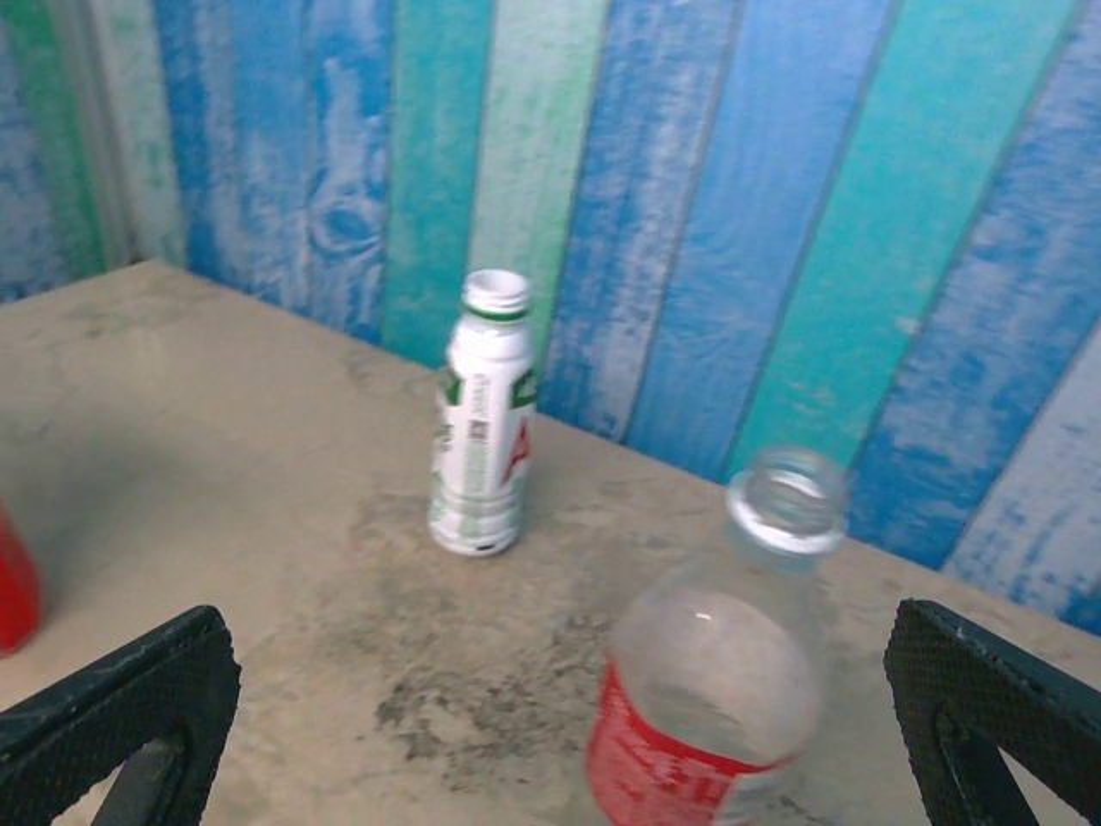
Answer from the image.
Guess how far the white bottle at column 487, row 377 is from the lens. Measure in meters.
Approx. 0.401m
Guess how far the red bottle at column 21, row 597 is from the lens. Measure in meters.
Approx. 0.367m
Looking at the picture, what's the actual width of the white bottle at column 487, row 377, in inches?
Approx. 2.3in
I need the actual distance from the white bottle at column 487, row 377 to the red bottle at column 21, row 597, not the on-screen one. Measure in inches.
Approx. 11.2in
